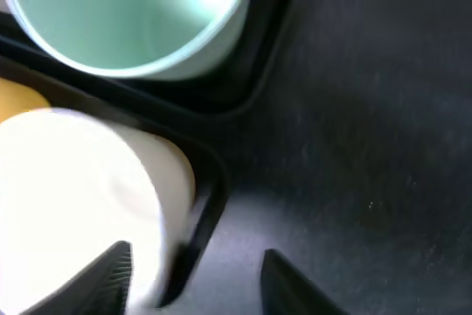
Is my end effector aligned on the mint cup at [128, 36] inside 3.7 cm? True or false?
False
